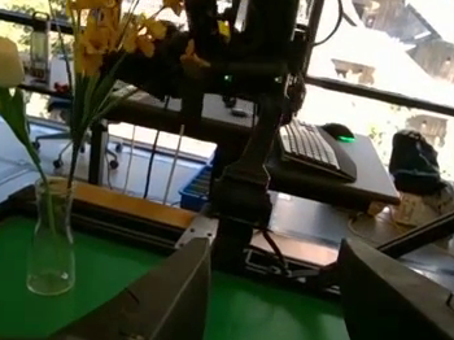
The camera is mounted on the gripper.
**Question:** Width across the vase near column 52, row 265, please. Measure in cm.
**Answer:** about 4.5 centimetres

